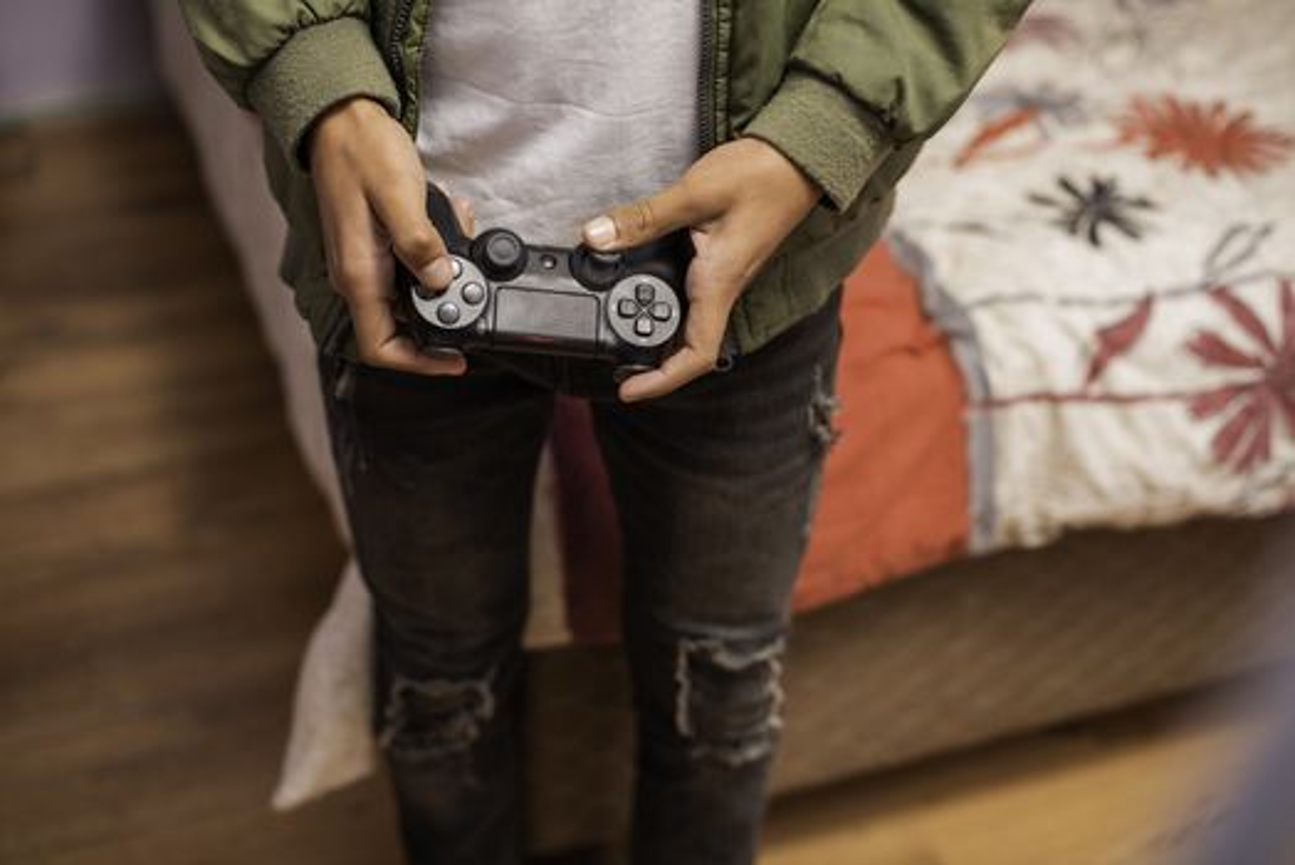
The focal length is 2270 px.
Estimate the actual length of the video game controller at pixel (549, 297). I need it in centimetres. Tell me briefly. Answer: 16cm.
